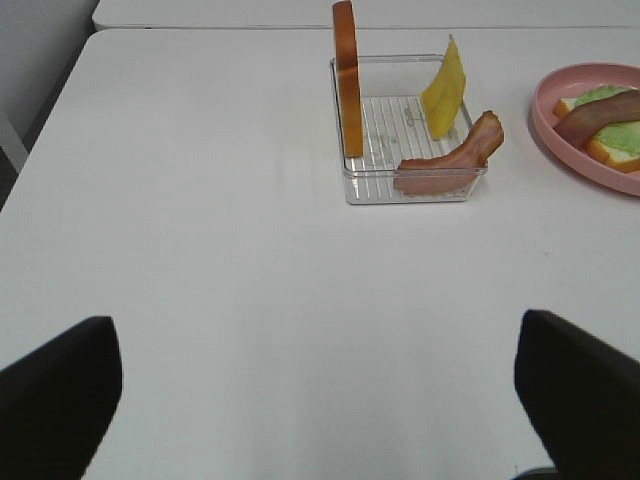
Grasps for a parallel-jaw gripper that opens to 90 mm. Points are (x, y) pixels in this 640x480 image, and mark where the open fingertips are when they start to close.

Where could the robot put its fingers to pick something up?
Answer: [[405, 156], [450, 202]]

